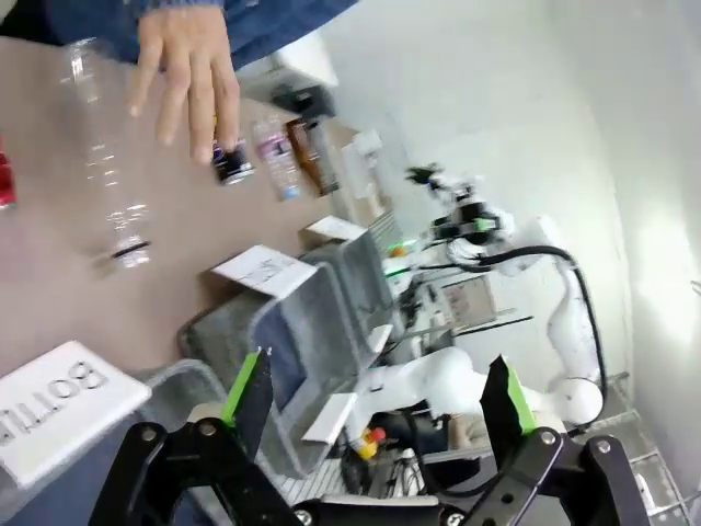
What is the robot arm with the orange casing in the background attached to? The arm's casing is white, not orange.
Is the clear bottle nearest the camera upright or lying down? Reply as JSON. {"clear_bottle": "lying down"}
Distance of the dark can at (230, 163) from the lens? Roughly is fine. 58 centimeters.
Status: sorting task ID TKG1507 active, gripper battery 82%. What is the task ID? The task ID is TKG1507.
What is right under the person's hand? A small dark can
